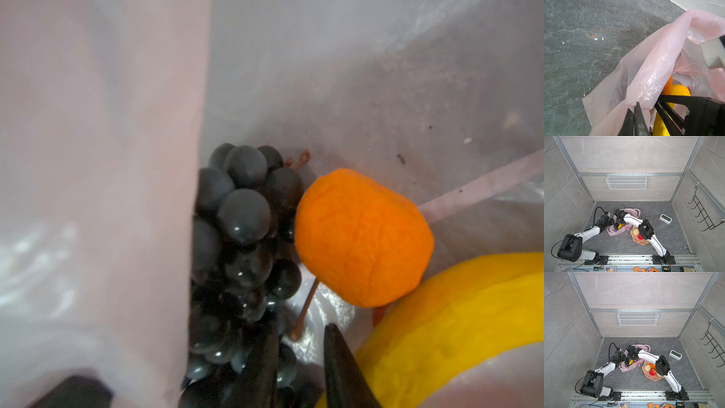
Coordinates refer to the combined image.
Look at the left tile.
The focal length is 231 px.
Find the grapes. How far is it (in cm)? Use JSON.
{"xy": [243, 223], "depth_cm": 7.9}
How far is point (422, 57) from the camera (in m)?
0.105
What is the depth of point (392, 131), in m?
0.112
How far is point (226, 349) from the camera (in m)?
0.096
